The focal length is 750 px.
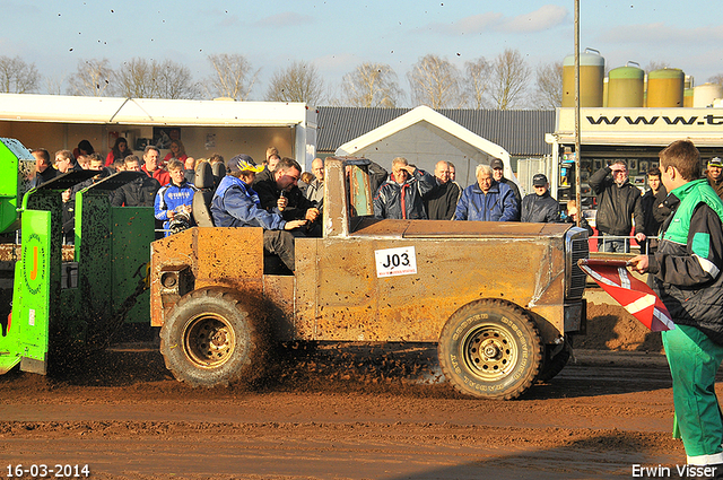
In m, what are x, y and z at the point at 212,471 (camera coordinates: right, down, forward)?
(-0.88, 1.38, 4.45)

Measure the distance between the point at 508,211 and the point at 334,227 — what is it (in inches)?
111

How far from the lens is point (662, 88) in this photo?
20.2 meters

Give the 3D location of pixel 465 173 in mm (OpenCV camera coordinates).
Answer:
(2509, -1600, 17922)

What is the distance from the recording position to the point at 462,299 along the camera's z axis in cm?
618

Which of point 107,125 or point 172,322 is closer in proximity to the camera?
point 172,322

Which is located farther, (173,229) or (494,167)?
(494,167)

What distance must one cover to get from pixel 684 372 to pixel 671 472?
71cm

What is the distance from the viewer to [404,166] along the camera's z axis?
29.9ft

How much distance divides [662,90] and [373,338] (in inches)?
662

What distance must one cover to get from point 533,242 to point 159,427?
127 inches

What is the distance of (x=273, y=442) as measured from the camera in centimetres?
504

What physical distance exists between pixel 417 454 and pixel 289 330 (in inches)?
80.4

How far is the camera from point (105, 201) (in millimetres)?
7941

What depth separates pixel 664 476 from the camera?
173 inches

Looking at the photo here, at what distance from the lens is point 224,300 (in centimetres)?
633

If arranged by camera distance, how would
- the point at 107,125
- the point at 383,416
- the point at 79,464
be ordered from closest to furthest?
the point at 79,464
the point at 383,416
the point at 107,125

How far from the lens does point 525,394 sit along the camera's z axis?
20.7 ft

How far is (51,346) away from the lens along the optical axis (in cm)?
661

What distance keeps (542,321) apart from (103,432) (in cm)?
347

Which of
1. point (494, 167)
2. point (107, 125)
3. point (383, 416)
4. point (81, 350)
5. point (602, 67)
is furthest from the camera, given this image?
point (602, 67)

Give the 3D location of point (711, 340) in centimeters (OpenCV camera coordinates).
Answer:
(195, 56, 416)

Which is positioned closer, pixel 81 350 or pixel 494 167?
pixel 81 350
